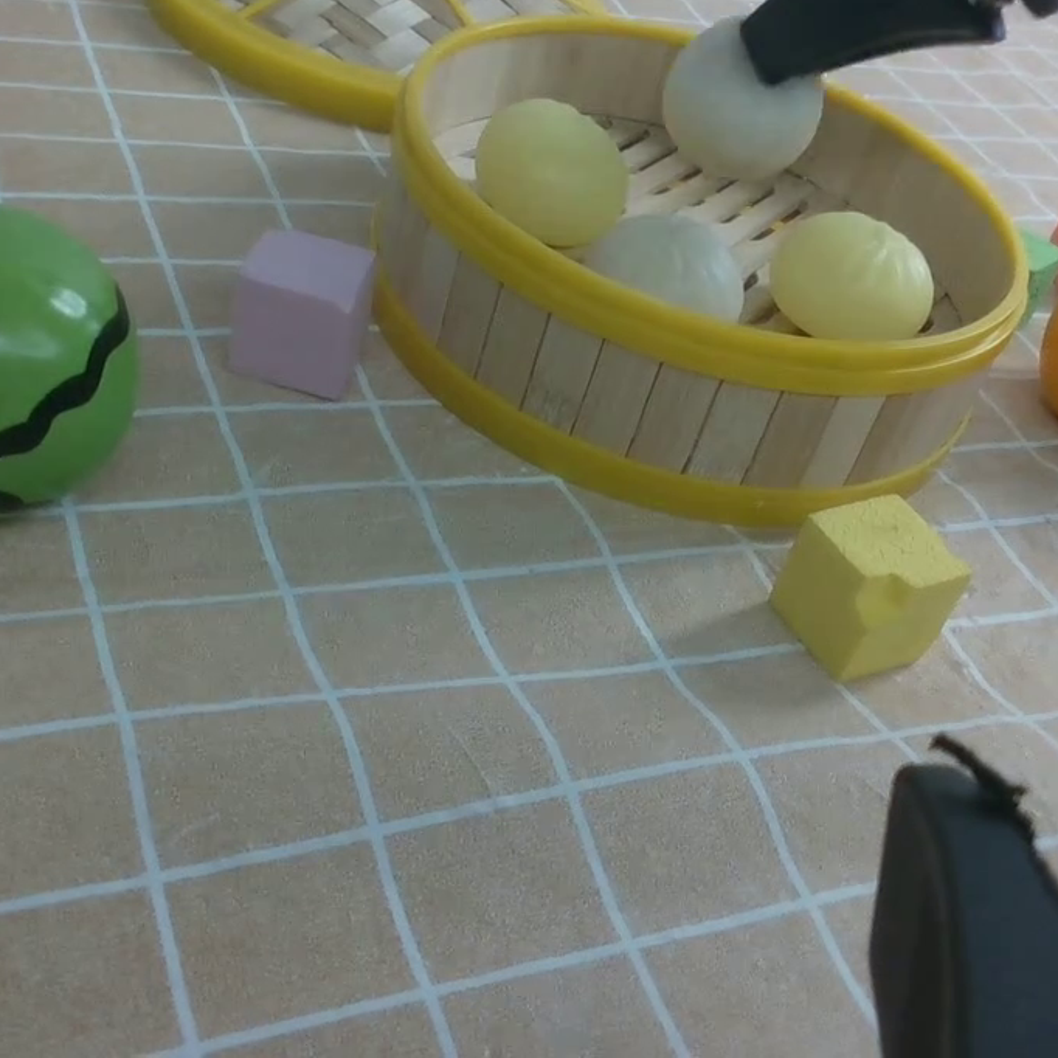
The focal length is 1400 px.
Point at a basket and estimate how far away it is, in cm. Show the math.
Location: (736, 424)
Edges: (392, 165), (978, 389)
Size in pixels = √((978 - 392)² + (389 - 165)²) = 627 px
Physical size ≈ 19.7 cm
Distance from the camera = focal length · physical size / size in pixels = 1400 · 19.7 / 627 = 44.0 cm
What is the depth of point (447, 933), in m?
0.30
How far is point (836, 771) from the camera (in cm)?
36.6
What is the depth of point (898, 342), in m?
0.41
